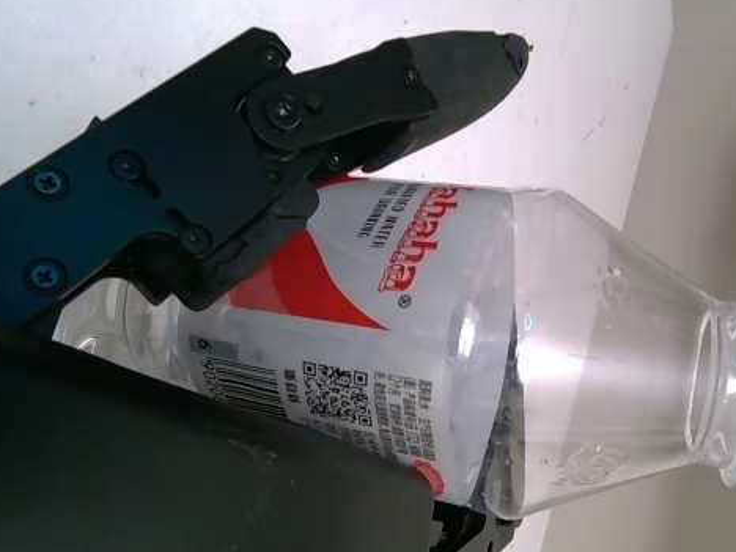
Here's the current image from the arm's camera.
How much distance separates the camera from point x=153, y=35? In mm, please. About 183 mm
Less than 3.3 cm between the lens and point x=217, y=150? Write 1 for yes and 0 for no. 0
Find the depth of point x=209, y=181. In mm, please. About 81 mm
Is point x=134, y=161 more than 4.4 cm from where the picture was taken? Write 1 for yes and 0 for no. 1
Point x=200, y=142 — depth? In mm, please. About 81 mm
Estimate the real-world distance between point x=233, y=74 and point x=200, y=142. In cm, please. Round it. About 1 cm
